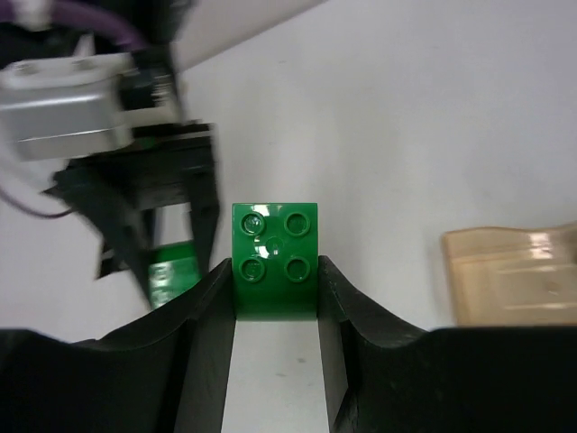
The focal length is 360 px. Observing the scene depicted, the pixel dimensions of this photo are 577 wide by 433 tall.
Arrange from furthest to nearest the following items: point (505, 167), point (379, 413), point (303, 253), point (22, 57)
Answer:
point (505, 167)
point (22, 57)
point (303, 253)
point (379, 413)

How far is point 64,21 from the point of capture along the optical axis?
194 mm

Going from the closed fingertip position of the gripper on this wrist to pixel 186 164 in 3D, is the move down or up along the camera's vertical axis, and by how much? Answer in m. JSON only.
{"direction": "up", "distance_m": 0.050}

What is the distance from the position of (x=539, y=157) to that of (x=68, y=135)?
39.1 cm

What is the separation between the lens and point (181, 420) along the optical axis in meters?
0.07

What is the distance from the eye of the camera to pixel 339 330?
76 millimetres

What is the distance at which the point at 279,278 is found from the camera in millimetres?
132

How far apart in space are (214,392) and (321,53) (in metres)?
0.52

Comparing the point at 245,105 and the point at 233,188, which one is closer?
the point at 233,188

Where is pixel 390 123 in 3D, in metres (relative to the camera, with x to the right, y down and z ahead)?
(0.121, -0.116, 0.429)

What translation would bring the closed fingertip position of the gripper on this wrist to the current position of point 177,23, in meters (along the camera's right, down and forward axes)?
(-0.061, -0.133, 0.056)

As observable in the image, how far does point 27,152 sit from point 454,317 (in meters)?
0.34

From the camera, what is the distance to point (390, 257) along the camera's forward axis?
370 mm

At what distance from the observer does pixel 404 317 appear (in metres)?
0.34

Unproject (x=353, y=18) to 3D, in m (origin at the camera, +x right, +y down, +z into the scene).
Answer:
(0.094, -0.296, 0.523)

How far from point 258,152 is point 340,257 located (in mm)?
202

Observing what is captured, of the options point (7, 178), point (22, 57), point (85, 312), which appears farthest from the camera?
point (7, 178)

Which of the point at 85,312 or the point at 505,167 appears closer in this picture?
the point at 505,167

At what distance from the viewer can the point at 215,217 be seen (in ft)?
0.78

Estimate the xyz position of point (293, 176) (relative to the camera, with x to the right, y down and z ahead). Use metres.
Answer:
(0.004, -0.055, 0.462)

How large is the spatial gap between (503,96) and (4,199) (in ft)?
3.03

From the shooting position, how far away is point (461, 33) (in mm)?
434

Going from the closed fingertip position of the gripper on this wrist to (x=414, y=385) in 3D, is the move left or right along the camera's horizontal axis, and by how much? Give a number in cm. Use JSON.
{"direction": "right", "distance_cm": 1.9}

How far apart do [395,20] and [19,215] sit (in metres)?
0.78

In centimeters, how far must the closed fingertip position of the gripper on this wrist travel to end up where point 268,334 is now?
27.1

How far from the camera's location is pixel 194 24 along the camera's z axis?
603 mm

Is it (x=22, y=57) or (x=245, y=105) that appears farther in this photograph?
(x=245, y=105)
